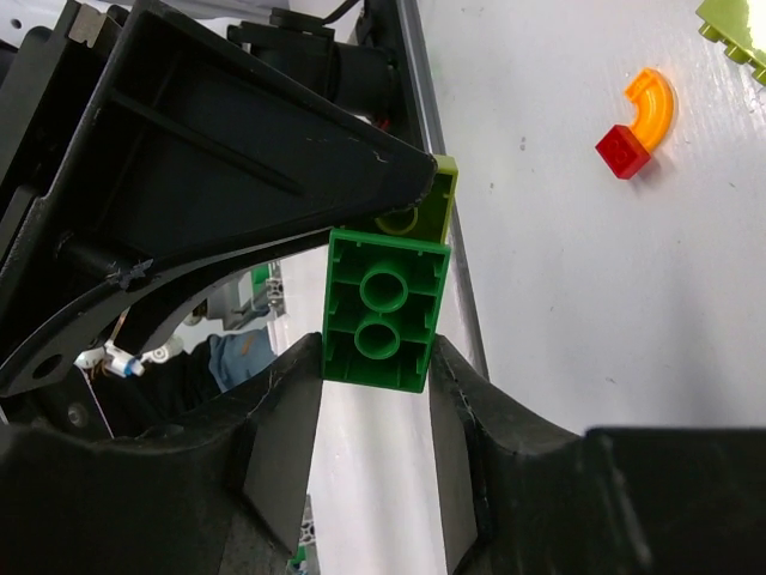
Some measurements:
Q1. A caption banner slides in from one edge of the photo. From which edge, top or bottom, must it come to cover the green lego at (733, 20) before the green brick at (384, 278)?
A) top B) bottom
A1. A) top

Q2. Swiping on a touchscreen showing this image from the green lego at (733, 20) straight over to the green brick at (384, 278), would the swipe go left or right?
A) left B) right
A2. A) left

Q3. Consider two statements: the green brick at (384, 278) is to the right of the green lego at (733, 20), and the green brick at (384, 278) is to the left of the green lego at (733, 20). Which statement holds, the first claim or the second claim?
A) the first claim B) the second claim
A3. B) the second claim

